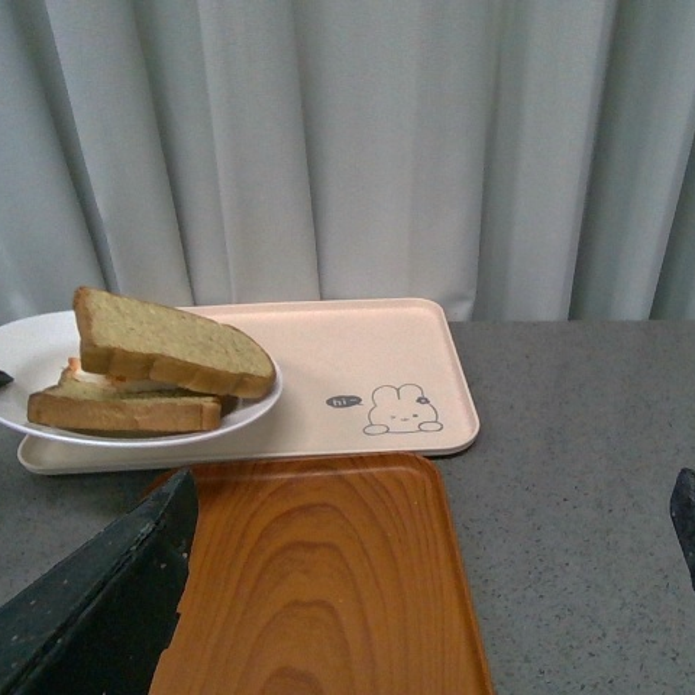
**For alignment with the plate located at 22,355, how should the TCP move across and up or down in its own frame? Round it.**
left by 28 cm; down by 15 cm

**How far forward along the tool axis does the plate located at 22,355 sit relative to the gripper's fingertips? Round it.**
about 30 cm

